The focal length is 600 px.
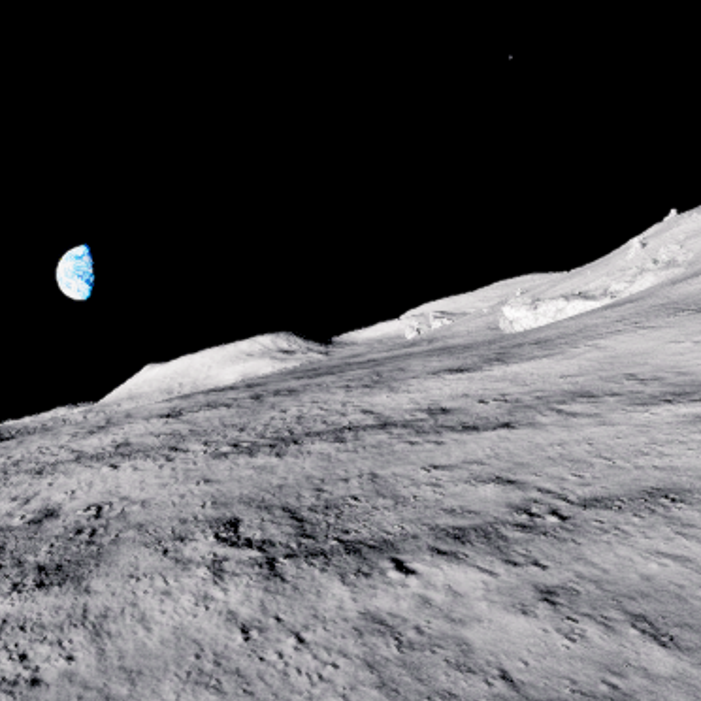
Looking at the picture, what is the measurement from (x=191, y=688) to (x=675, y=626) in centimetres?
1111

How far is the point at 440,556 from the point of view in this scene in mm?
18411

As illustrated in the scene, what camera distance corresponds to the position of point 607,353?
43.4 metres

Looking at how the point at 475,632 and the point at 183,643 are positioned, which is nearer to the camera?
the point at 475,632

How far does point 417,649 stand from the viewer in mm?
13937

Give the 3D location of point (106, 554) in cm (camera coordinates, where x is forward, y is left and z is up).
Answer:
(2332, 970, -821)

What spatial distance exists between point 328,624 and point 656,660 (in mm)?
7626

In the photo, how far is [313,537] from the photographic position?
21.4m

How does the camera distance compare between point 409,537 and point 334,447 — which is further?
point 334,447

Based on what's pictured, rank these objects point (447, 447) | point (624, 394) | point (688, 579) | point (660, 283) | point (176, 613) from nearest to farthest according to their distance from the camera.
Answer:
point (688, 579) → point (176, 613) → point (447, 447) → point (624, 394) → point (660, 283)

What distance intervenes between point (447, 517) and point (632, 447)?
9083 mm

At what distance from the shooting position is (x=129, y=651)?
618 inches

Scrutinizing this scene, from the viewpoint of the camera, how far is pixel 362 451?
32015mm

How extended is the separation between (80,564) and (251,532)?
6800mm

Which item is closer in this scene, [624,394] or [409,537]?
[409,537]

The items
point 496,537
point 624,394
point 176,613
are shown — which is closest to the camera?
point 176,613

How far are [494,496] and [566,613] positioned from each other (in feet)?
26.2

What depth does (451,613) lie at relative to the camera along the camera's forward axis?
15.2 metres

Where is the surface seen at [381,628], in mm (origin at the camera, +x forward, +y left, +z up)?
(15008, -770, -7103)

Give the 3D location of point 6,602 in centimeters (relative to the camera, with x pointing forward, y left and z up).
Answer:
(2039, 1205, -889)

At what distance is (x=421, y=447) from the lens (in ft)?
100

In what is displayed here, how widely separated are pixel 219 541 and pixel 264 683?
9.61 meters

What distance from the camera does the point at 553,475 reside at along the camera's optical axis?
77.1ft
